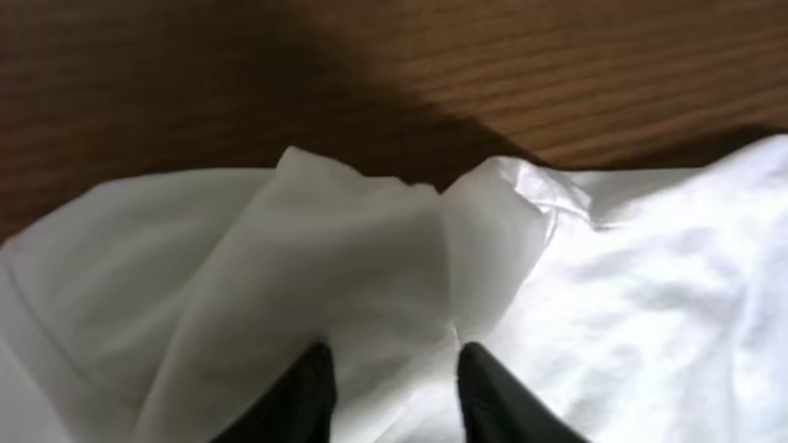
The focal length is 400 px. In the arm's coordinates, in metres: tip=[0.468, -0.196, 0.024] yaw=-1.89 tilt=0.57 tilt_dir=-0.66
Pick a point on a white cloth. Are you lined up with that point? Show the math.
White cloth: at (606, 272)
Going straight down, the gripper lands at: (386, 355)
Error right in the picture: about 0.080 m
Error up in the picture: about 0.020 m
Picture right, in the arm's axes = (cos(yaw), sin(yaw)) = (cos(-1.89), sin(-1.89)) = (-0.314, -0.949)
Picture up, in the arm's axes = (-sin(yaw), cos(yaw)) = (0.949, -0.314)
Move = error right * picture right + error up * picture up = 0.080 * (-0.314, -0.949) + 0.020 * (0.949, -0.314) = (-0.006, -0.082) m
New position = tip + move = (0.468, -0.196) + (-0.006, -0.082) = (0.462, -0.278) m
Length of the move = sqrt((-0.006)^2 + (-0.082)^2) = 0.082 m
Lined up (within 0.02 m)? 0.082 >= 0.02, so no
